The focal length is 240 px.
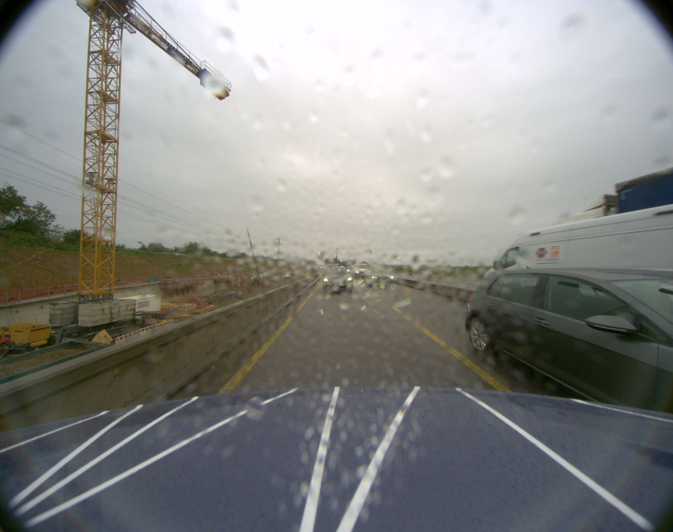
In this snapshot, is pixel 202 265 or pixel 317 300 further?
pixel 202 265

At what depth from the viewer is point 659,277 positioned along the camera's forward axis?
434cm

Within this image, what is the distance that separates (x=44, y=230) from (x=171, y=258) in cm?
2167

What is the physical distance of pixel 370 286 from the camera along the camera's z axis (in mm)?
17522

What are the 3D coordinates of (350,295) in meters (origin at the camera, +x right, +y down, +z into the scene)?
(0.69, 1.50, 13.15)

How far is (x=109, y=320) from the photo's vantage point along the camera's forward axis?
21923mm

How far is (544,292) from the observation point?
2939 mm

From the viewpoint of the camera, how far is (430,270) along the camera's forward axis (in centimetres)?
5156

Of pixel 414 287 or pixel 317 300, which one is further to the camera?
pixel 414 287

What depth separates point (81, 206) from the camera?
857 inches

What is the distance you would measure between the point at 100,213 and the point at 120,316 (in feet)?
32.3

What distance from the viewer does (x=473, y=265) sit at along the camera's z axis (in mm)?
42588

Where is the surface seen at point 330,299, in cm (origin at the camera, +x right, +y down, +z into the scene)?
(-39, 154, 1195)

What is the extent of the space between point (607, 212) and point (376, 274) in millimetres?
11614

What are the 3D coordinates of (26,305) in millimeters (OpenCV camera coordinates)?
(-33737, 3922, 25569)

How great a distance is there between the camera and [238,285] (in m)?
79.3

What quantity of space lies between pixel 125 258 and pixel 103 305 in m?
34.6

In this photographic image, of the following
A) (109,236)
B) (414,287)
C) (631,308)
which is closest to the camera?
(631,308)

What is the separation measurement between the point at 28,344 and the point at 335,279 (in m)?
23.4

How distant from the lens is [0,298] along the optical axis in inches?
917

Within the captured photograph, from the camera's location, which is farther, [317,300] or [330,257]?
[330,257]

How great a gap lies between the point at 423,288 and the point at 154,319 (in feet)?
98.1

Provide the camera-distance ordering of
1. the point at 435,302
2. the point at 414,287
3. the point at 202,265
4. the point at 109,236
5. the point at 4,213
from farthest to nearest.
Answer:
the point at 202,265
the point at 4,213
the point at 109,236
the point at 414,287
the point at 435,302
